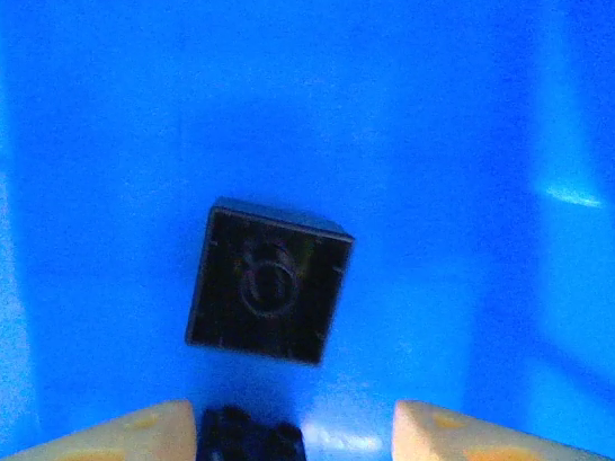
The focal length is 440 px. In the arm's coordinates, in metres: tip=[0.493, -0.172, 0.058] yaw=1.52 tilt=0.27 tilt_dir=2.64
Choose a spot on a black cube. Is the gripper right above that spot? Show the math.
Black cube: at (269, 281)
Spot straight below the gripper: (278, 355)
Offset right in the image ≈ -0.003 m
Offset up in the image ≈ 0.028 m
Image right, in the arm's axes = (cos(yaw), sin(yaw)) = (cos(1.52), sin(1.52)) = (0.051, 0.999)
Image up, in the arm's axes = (-sin(yaw), cos(yaw)) = (-0.999, 0.051)
Move = offset right · image right + offset up · image up = -0.003 · (0.051, 0.999) + 0.028 · (-0.999, 0.051) = (-0.028, -0.002) m
New position = tip + move = (0.493, -0.172) + (-0.028, -0.002) = (0.465, -0.174) m
Distance to move = √((-0.028)² + (-0.002)²) = 0.028 m
Lined up (within 0.02 m)? 0.028 ≥ 0.02, so no
